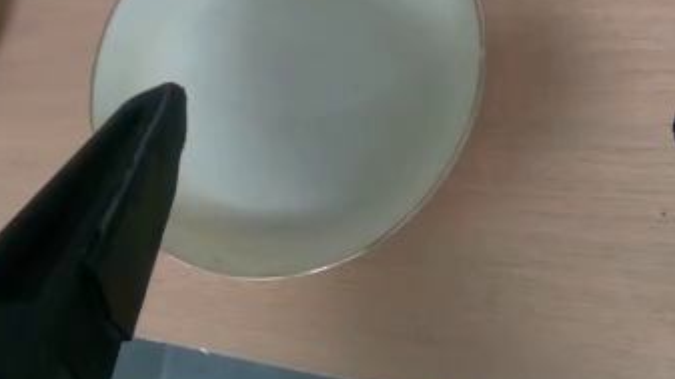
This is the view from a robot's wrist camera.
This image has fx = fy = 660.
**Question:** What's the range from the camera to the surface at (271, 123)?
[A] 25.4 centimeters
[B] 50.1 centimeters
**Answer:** A

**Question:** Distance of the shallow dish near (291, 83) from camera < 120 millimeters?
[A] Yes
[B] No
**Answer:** B

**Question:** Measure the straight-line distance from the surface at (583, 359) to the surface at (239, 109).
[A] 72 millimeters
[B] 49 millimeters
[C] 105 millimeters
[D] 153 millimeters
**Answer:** D

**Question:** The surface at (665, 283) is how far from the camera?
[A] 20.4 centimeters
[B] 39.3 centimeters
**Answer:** A

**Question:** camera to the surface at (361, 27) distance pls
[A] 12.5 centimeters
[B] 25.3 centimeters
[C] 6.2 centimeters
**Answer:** B

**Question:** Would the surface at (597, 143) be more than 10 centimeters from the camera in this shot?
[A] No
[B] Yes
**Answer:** B

